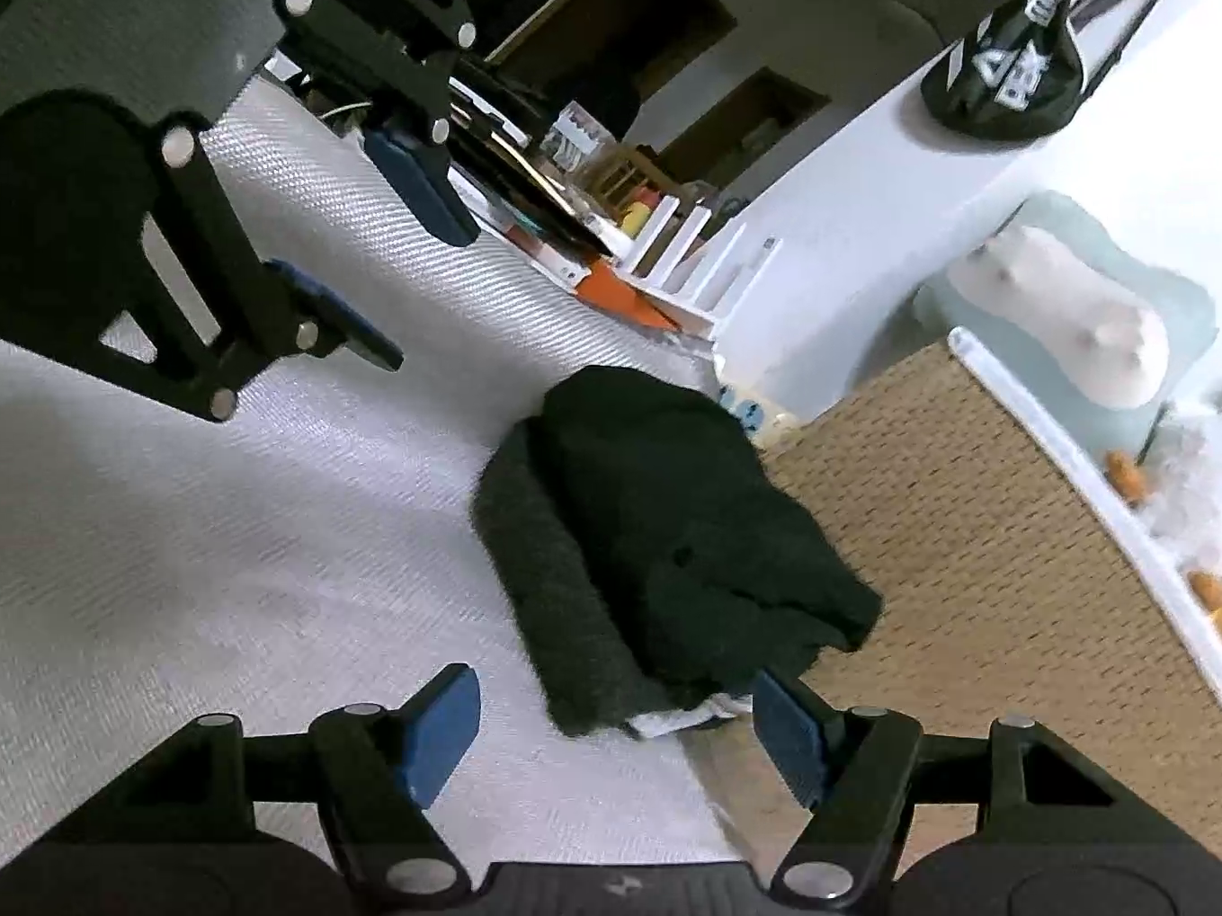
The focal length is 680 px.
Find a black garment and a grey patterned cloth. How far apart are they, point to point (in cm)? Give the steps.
Black garment: at (709, 575), depth ≈ 41.0 cm
Grey patterned cloth: at (115, 567), depth ≈ 23.9 cm
Offset across the image ≈ 28.0 cm
Depth offset = 41.0 − 23.9 = 17.1 cm
Distance = √(offset across the image² + depth offset²) = √(28.0² + 17.1²) = 32.8 cm
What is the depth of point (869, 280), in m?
0.665
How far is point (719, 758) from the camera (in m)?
0.525
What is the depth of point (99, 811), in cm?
5.3
